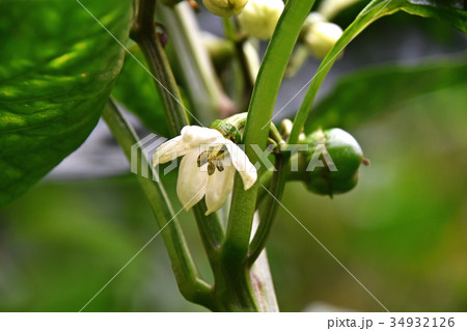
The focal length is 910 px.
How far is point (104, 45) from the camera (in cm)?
19.9
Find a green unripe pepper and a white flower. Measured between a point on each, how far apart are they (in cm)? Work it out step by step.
Green unripe pepper: at (330, 162), depth ≈ 22.9 cm
White flower: at (205, 166), depth ≈ 21.4 cm
Difference in the image plane ≈ 3.1 cm
Depth difference = 22.9 − 21.4 = 1.5 cm
Distance = √(difference in the image plane² + depth difference²) = √(3.1² + 1.5²) = 3.4 cm
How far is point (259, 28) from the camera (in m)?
0.245
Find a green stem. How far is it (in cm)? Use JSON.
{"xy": [163, 217], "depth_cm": 22.3}
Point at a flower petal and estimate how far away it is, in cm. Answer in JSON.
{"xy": [191, 181], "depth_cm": 21.3}
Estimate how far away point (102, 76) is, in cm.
20.5
